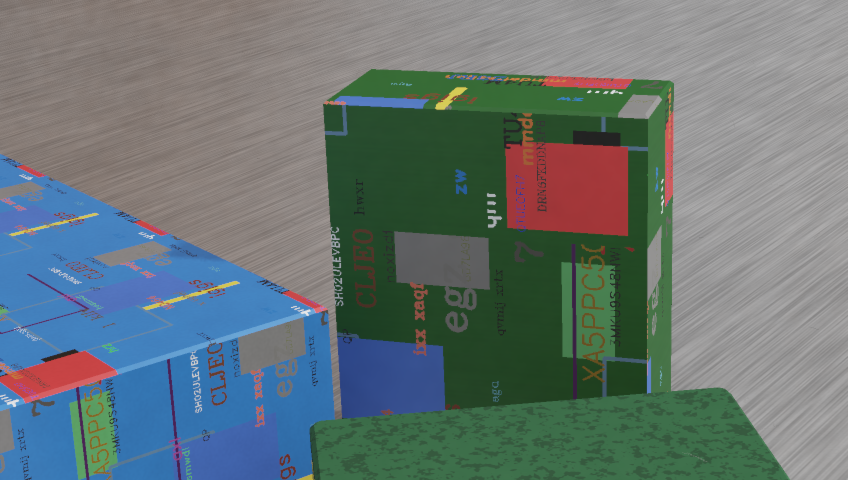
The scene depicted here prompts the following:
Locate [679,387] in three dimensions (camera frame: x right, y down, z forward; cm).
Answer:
(6.8, 3.9, 45.0)

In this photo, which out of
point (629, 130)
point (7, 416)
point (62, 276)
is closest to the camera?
point (7, 416)

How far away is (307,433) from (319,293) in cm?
15.3

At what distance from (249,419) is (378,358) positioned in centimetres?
4.6

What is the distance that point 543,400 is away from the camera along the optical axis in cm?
39.1

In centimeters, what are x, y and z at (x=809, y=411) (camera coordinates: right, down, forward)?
(9.8, 4.4, 43.3)

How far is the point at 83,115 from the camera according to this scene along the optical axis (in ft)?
2.43

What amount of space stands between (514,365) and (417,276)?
1.19 inches

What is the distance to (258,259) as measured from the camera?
0.56 metres

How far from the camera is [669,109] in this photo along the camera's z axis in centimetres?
38.5

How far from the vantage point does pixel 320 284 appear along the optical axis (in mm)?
533

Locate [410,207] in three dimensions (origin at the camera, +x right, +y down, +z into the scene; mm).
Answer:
(-3, -7, 385)

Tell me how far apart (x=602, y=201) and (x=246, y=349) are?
0.08m

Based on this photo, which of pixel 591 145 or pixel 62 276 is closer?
pixel 591 145

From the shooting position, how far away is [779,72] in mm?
766

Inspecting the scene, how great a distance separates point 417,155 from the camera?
380mm

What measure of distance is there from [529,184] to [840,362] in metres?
0.13

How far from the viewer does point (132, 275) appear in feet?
1.29

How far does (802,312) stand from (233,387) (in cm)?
20.3

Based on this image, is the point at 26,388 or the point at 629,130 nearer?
the point at 26,388

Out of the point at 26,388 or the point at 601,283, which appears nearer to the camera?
the point at 26,388

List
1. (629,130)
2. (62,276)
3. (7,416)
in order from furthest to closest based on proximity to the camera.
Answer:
1. (62,276)
2. (629,130)
3. (7,416)

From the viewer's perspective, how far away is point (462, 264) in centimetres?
38.6
